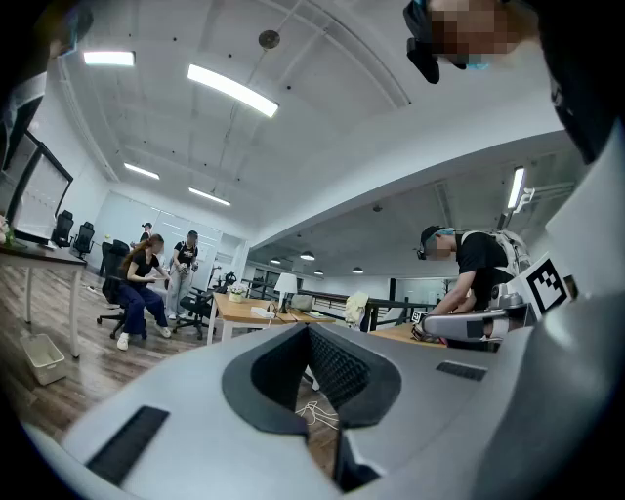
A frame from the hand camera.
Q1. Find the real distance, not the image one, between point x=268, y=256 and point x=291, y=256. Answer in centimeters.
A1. roughly 99.9 cm

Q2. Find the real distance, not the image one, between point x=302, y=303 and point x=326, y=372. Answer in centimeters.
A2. roughly 154.0 cm

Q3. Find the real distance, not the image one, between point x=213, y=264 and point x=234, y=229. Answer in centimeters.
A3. roughly 132.8 cm

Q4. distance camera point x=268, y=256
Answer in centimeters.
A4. roughly 610.1 cm

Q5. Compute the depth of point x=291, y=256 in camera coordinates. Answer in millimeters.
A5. roughly 6276 mm

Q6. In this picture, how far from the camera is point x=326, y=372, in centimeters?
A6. roughly 7.4 cm

